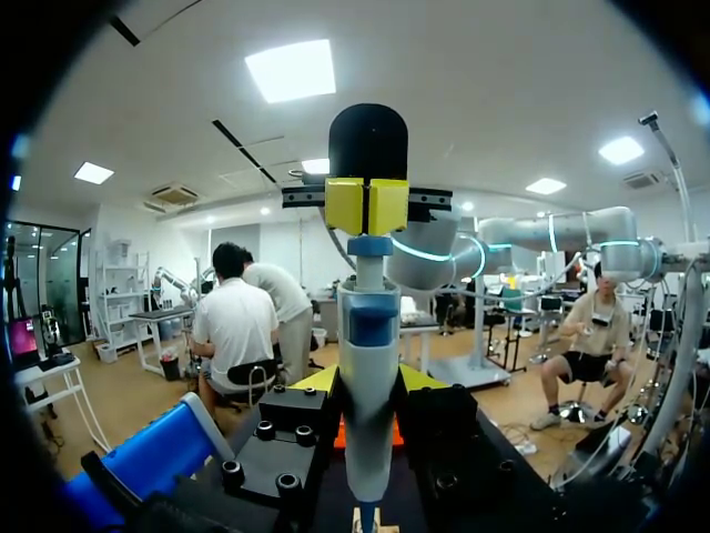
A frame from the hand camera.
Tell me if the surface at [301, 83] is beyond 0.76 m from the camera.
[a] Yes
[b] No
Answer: [a]
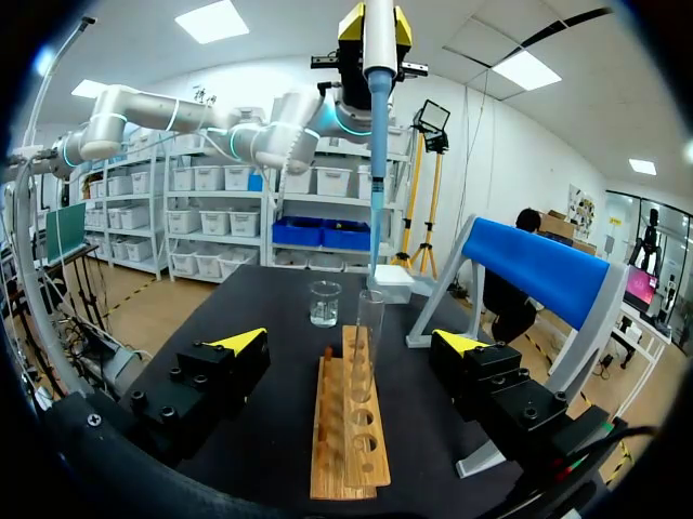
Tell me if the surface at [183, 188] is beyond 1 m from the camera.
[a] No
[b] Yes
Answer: [b]
